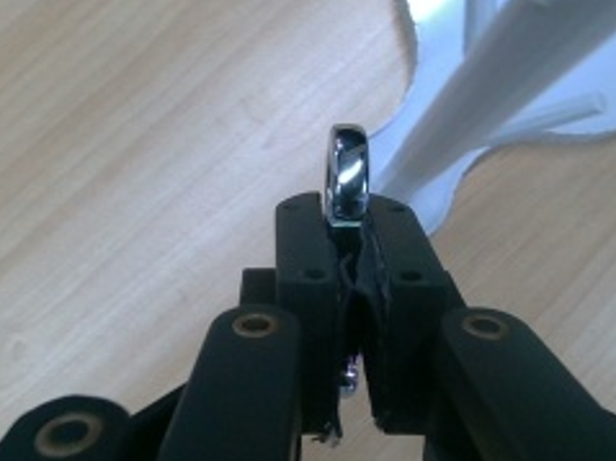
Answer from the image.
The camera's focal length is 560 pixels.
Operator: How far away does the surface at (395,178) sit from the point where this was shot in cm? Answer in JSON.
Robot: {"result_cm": 23.7}
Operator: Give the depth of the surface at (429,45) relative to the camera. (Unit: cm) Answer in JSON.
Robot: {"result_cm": 28.3}
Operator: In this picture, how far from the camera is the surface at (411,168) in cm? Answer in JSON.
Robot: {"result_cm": 21.6}
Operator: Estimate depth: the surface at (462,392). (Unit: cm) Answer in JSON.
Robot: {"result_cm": 6.9}
